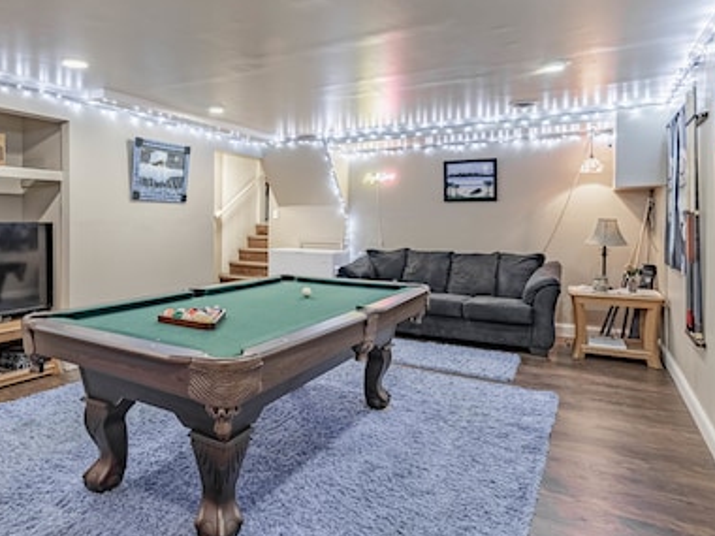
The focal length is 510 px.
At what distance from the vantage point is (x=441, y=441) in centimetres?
321

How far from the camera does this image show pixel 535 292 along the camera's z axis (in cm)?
524

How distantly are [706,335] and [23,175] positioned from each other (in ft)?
15.9

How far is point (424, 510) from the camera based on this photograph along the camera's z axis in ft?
8.07

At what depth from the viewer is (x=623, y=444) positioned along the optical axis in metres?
3.35

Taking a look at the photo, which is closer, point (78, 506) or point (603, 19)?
point (78, 506)

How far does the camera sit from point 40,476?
8.06 ft

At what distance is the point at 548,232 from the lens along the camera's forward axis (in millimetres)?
6308

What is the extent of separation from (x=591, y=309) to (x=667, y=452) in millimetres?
3012

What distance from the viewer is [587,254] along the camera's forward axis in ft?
20.2

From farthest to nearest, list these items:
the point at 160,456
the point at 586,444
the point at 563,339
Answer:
the point at 563,339 > the point at 586,444 > the point at 160,456

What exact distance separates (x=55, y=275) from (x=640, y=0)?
4499 mm

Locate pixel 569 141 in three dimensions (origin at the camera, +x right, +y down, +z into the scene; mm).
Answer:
(2323, -1448, 6118)

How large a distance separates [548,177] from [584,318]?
1.79 m

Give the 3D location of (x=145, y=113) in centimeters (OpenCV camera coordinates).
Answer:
(-210, -153, 472)

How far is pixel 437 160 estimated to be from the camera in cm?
670

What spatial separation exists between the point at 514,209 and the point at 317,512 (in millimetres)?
4856

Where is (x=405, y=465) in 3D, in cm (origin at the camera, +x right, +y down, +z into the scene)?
(23, 103, 286)

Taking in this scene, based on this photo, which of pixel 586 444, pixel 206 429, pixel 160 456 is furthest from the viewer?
pixel 586 444

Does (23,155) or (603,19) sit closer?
(603,19)

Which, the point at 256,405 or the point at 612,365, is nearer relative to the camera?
the point at 256,405

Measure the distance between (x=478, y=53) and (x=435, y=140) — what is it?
10.7 ft

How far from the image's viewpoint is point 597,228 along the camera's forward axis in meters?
5.41
